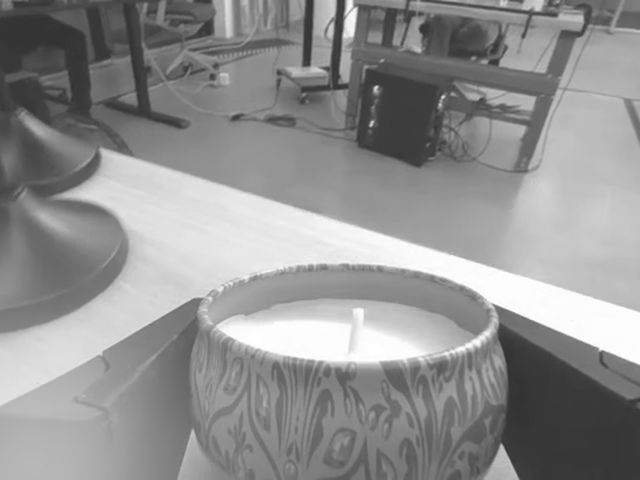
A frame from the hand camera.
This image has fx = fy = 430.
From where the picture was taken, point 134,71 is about 2.8 m away.
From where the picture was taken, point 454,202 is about 2.3 m away.
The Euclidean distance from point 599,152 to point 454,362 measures 3.5 m.
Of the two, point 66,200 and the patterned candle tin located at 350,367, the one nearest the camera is the patterned candle tin located at 350,367.
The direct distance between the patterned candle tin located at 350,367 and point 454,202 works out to 2.3 m.
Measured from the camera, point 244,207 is 0.2 m away.
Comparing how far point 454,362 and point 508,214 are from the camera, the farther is point 508,214.
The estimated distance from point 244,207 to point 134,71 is 3.0 m.
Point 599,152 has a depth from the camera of 3.0 m.
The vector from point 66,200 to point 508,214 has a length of 2.3 m.
